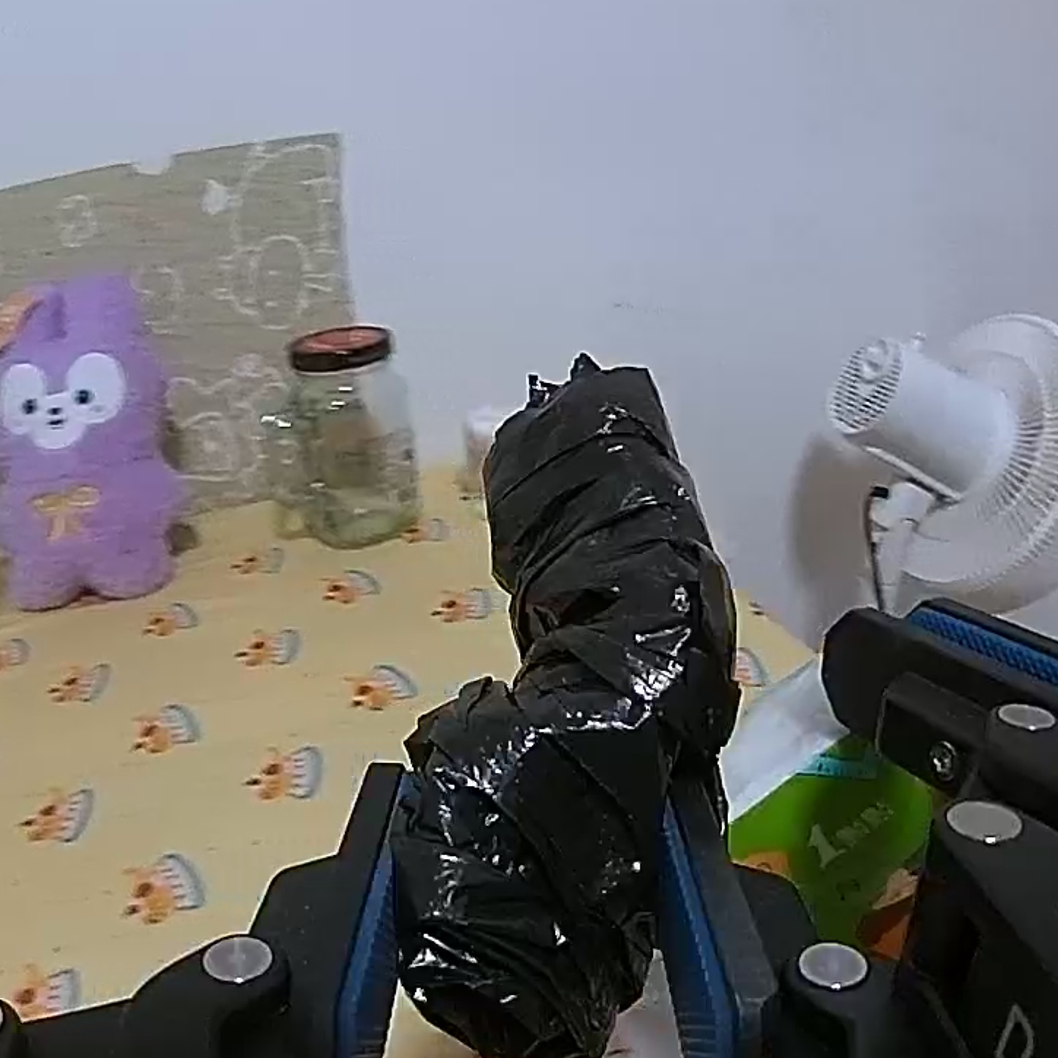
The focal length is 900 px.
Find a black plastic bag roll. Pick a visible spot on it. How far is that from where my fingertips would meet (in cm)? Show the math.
Where the fingertips would meet: at (523, 794), depth ≈ 13.1 cm
Black plastic bag roll: at (526, 826), depth ≈ 10.1 cm
Forward = object depth - fingertip depth = 10.1 - 13.1 = -3.0 cm
Right of the fingertips ≈ 0.0 cm
Down from the fingertips ≈ -0.4 cm
Total distance = √(forward² + right² + down²) = √((-3.0)² + 0.0² + (-0.4)²) = 3.0 cm
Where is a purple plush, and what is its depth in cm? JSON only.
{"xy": [88, 496], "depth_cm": 53.6}
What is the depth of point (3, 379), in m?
0.531
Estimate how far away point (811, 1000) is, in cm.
6.8
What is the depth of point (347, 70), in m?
0.586
